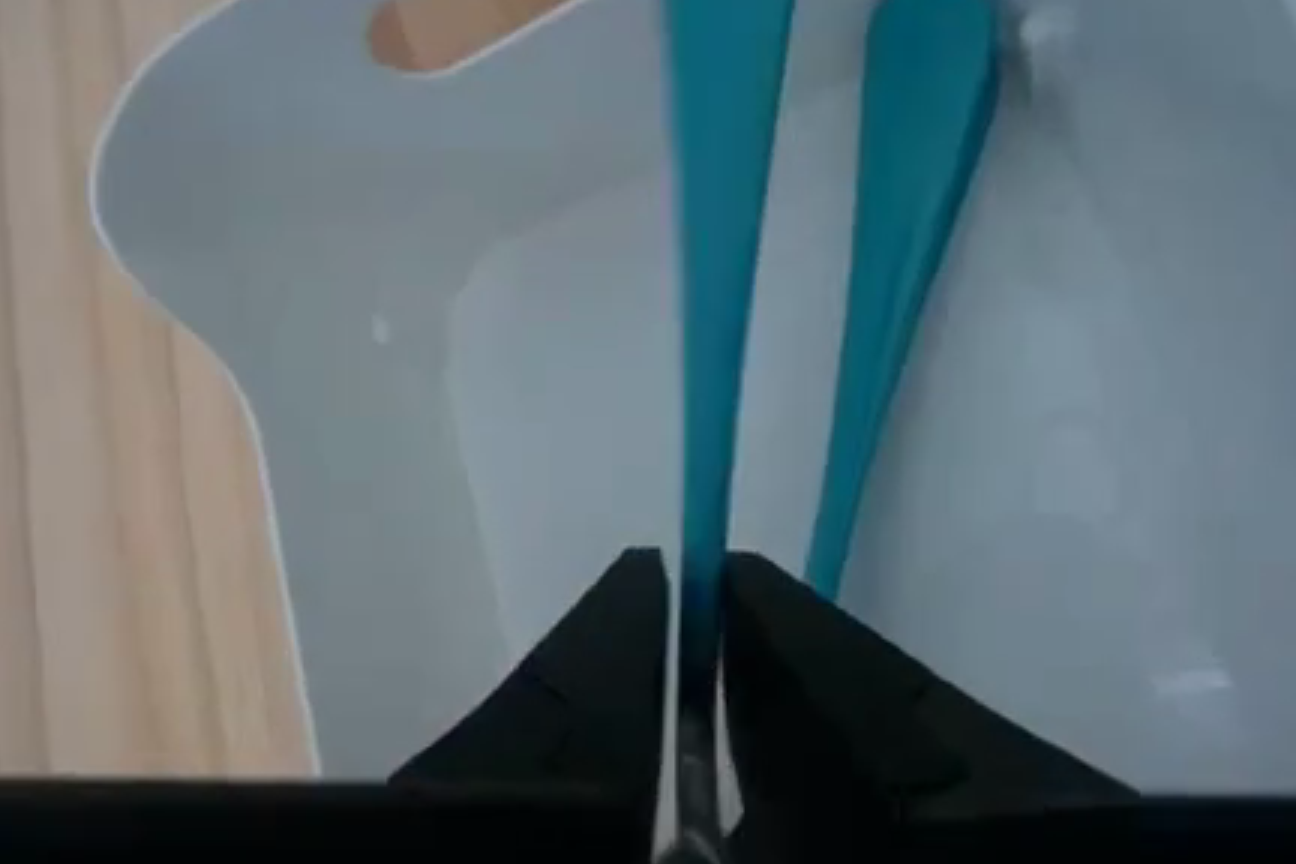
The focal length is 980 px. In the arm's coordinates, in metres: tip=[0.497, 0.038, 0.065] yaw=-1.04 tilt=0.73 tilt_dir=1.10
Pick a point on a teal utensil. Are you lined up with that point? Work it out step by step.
Teal utensil: at (928, 100)
Where the gripper would land if lowered vertically: (834, 630)
Error right in the image ≈ 0.024 m
Error up in the image ≈ 0.084 m
Image right, in the arm's axes = (cos(yaw), sin(yaw)) = (cos(-1.04), sin(-1.04)) = (0.506, -0.862)
Image up, in the arm's axes = (-sin(yaw), cos(yaw)) = (0.862, 0.506)
Move = error right · image right + error up · image up = 0.024 · (0.506, -0.862) + 0.084 · (0.862, 0.506) = (0.085, 0.022) m
New position = tip + move = (0.497, 0.038) + (0.085, 0.022) = (0.582, 0.060) m
Distance to move = √(0.085² + 0.022²) = 0.088 m
Lined up (within 0.02 m)? 0.088 ≥ 0.02, so no
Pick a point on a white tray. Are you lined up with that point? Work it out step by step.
White tray: at (1216, 535)
Where the gripper would land if lowered vertically: (834, 630)
Error right in the image ≈ 0.057 m
Error up in the image ≈ 0.012 m
Image right, in the arm's axes = (cos(yaw), sin(yaw)) = (cos(-1.04), sin(-1.04)) = (0.506, -0.862)
Image up, in the arm's axes = (-sin(yaw), cos(yaw)) = (0.862, 0.506)
Move = error right · image right + error up · image up = 0.057 · (0.506, -0.862) + 0.012 · (0.862, 0.506) = (0.039, -0.043) m
New position = tip + move = (0.497, 0.038) + (0.039, -0.043) = (0.536, -0.005) m
Distance to move = √(0.039² + (-0.043)²) = 0.058 m
Lined up (within 0.02 m)? 0.058 ≥ 0.02, so no
